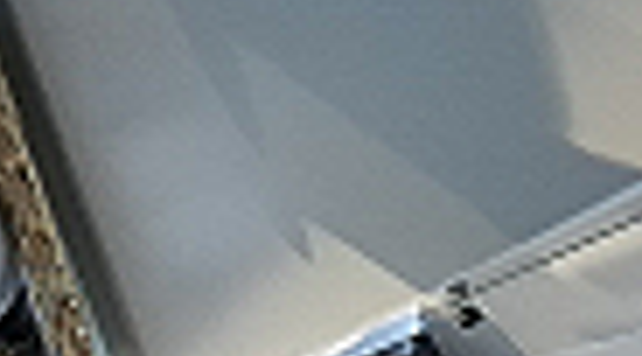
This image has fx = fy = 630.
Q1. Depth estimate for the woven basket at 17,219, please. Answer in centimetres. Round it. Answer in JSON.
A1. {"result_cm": 59}

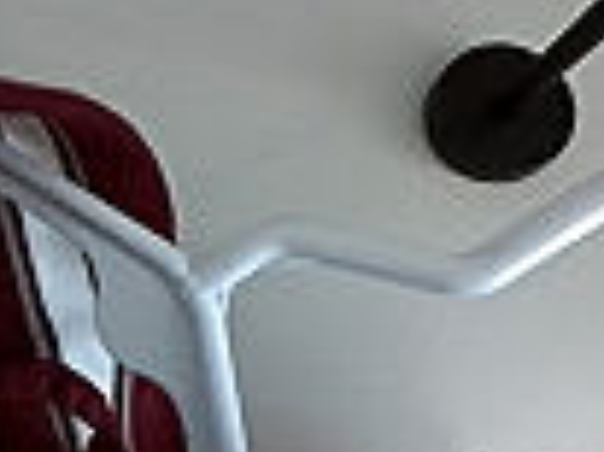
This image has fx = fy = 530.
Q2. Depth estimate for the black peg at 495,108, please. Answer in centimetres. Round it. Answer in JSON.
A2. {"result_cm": 17}

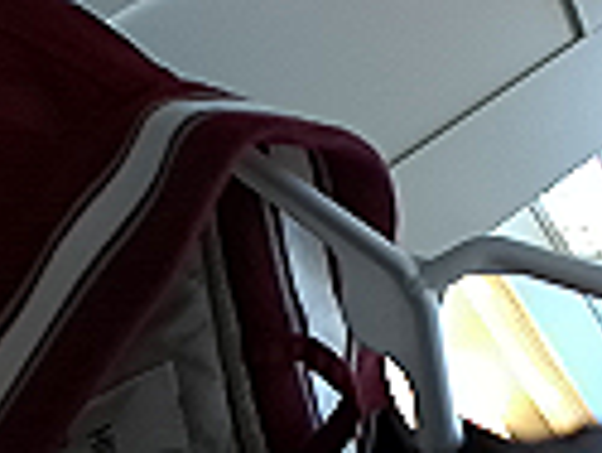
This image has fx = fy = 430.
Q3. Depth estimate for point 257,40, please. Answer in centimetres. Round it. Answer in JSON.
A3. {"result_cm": 30}

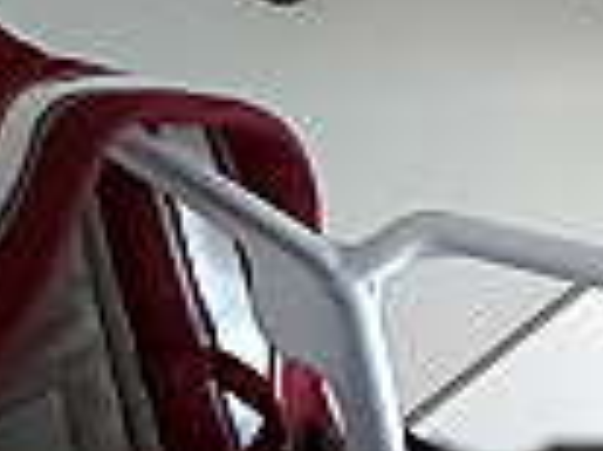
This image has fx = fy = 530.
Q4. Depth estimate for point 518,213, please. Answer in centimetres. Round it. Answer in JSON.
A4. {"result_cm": 34}

